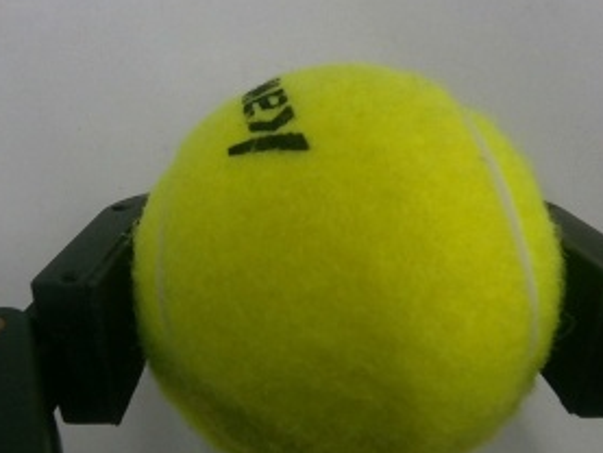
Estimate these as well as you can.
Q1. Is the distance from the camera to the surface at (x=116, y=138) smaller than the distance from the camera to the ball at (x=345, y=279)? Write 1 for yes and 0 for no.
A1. 0

